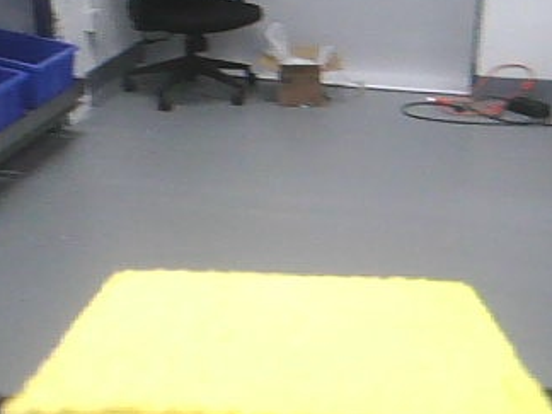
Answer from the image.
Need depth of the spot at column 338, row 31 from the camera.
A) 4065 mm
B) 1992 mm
A

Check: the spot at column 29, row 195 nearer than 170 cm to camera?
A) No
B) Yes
A

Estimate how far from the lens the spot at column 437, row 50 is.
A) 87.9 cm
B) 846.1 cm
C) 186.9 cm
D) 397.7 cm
D

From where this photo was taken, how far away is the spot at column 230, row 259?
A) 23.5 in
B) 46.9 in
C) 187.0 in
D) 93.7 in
D

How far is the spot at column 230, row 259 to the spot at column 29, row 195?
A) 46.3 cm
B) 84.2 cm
B

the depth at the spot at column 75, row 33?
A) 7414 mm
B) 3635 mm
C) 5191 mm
B

